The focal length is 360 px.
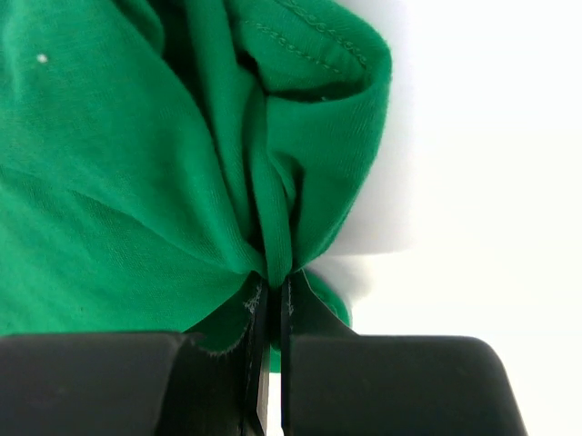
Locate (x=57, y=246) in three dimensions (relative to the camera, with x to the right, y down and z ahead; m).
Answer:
(-0.088, 0.010, 0.134)

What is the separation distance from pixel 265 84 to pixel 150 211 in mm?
57

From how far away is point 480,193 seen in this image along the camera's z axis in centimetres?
11.4

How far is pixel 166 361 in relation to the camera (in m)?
0.03

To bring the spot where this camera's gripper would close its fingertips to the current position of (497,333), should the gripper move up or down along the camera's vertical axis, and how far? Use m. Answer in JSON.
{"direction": "down", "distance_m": 0.031}

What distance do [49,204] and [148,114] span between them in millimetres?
53

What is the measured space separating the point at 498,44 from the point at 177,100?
0.09 metres

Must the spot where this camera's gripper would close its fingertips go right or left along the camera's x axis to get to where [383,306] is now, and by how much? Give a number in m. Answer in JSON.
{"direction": "right", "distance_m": 0.046}

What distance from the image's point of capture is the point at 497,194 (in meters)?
0.11

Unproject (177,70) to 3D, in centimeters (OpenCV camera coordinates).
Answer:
(-3.3, -4.3, 10.3)

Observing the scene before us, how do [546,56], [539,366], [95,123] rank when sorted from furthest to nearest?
[539,366]
[95,123]
[546,56]

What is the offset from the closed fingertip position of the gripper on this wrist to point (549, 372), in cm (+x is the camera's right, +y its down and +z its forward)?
(12.8, 5.4, 2.1)

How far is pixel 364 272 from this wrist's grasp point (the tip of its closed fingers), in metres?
0.04

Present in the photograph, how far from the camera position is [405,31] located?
0.09 m

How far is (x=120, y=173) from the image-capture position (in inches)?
4.51

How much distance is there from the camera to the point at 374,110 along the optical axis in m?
0.10

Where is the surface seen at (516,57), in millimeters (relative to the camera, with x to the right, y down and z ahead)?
(55, -40, 88)

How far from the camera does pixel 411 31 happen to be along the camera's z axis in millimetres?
89

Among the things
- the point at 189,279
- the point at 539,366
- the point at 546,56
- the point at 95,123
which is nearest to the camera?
the point at 546,56

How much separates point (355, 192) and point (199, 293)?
7.5cm

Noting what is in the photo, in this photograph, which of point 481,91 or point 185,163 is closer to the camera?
point 481,91

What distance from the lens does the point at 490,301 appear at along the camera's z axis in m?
0.15

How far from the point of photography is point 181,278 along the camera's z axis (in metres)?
0.14

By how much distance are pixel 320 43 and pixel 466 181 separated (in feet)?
0.20

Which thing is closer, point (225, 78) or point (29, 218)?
point (225, 78)

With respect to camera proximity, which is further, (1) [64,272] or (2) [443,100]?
(1) [64,272]

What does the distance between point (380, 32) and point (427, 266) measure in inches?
3.47
